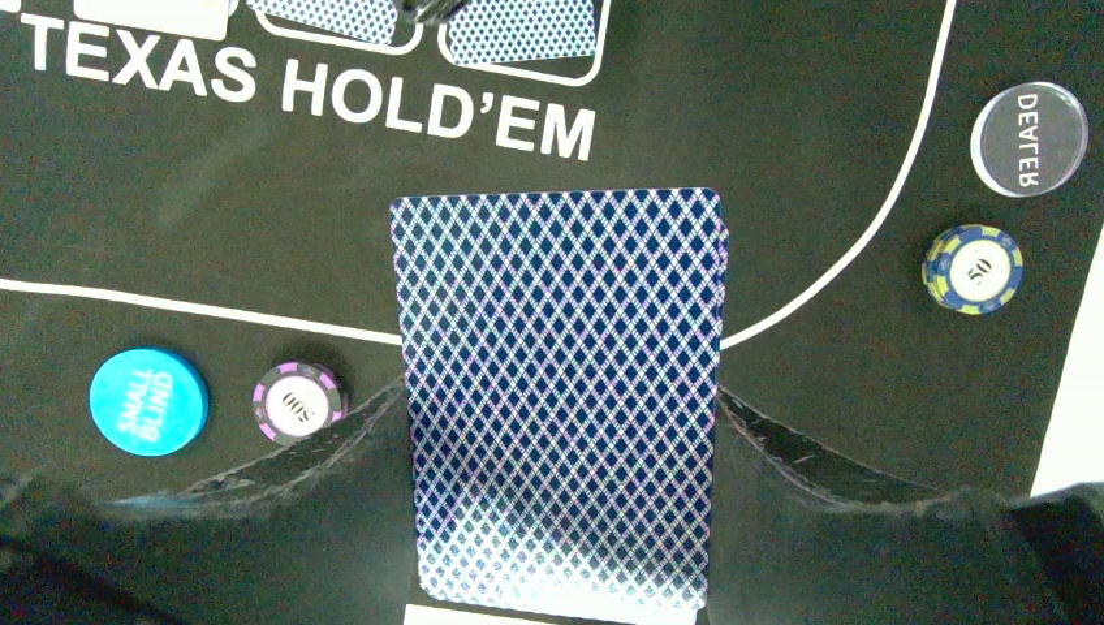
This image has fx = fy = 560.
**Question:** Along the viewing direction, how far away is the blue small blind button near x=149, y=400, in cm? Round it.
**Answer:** I'd say 25 centimeters.

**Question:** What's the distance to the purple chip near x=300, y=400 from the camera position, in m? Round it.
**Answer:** Looks like 0.25 meters.

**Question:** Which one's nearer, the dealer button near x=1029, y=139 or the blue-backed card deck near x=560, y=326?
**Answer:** That's the blue-backed card deck.

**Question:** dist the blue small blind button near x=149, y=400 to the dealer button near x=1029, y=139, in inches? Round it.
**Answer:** ~16 inches

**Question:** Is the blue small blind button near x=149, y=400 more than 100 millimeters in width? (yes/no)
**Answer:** No.

